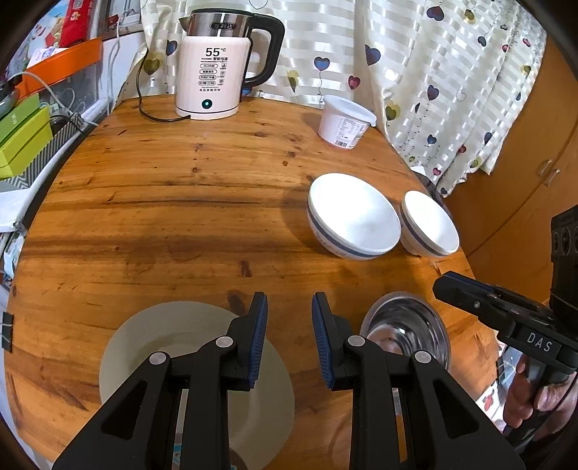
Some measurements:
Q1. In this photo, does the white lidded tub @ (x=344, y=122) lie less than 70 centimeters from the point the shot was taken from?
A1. Yes.

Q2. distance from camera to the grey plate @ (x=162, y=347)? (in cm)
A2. 14.0

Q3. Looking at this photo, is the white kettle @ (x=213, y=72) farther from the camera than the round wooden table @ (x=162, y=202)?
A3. Yes.

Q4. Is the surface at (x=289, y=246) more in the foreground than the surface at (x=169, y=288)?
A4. No.

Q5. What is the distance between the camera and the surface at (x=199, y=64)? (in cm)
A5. 28.0

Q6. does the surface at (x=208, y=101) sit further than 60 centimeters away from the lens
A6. No.

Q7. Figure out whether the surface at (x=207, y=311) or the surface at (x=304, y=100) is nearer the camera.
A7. surface at (x=207, y=311)

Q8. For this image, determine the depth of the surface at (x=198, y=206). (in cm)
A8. 25.1

